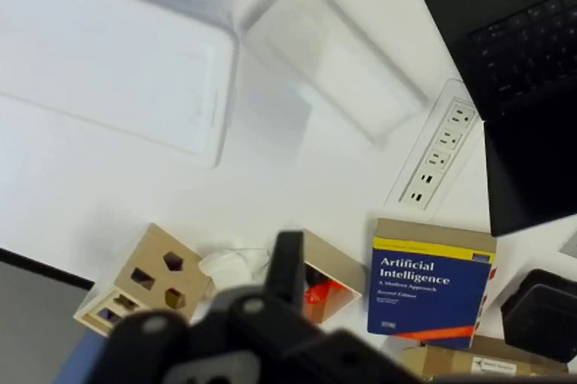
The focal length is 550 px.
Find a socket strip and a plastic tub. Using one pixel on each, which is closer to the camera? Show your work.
Socket strip: at (433, 152), depth ≈ 75.9 cm
Plastic tub: at (86, 54), depth ≈ 61.6 cm
Compare the depths: 61.6 < 75.9
Closer to the camera: plastic tub
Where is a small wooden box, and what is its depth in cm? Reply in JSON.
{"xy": [338, 256], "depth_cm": 90.2}
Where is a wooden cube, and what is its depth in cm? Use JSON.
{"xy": [159, 271], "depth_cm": 89.1}
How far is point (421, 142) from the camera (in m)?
0.751
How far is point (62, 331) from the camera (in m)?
2.189
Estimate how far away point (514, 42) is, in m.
0.641
